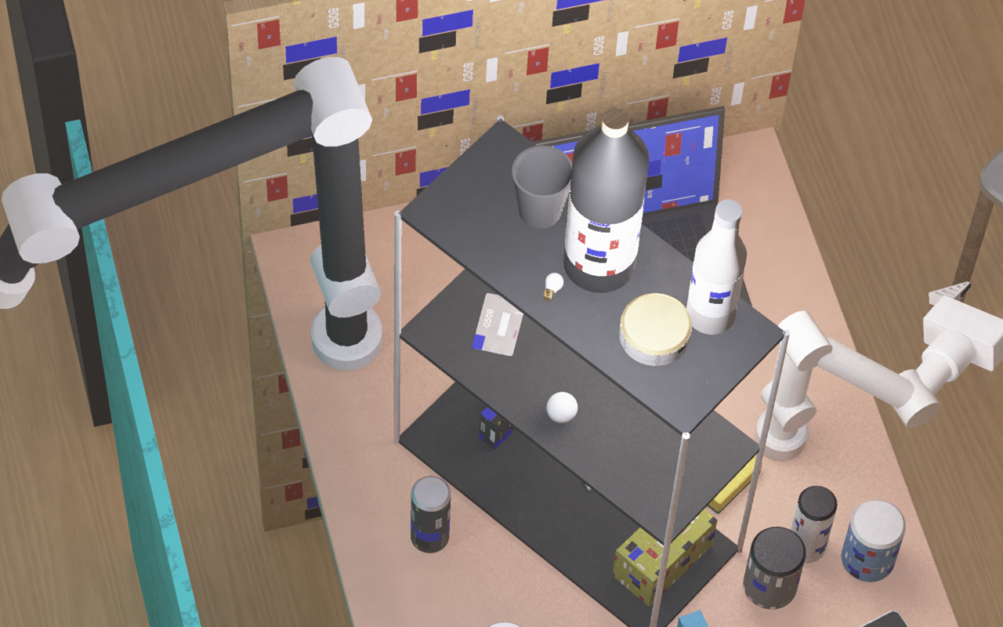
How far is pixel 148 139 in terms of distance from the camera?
5743 mm

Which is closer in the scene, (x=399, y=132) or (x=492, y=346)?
(x=492, y=346)

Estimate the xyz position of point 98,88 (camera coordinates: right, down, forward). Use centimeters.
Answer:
(-74.2, -41.5, 579.7)

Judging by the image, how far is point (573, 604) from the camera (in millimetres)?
4251

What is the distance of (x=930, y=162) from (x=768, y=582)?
1.762 metres

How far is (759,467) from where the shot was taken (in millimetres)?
4084

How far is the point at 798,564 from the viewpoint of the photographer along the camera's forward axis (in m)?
4.169

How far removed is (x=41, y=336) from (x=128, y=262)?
0.211m

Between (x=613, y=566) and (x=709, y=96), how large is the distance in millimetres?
722

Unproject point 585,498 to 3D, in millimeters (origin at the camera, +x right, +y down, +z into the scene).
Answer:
(116, 253, 4323)

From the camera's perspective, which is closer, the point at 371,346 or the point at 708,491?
the point at 708,491

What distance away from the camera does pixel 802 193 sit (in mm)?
5728

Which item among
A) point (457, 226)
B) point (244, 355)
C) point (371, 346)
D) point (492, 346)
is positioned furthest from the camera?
point (244, 355)

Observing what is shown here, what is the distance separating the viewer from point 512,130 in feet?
12.884

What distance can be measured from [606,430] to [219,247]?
172.9cm

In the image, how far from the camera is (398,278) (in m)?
3.985

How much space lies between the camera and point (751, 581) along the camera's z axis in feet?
13.829

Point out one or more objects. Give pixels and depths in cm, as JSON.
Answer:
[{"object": "box", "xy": [647, 556], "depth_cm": 419.4}]
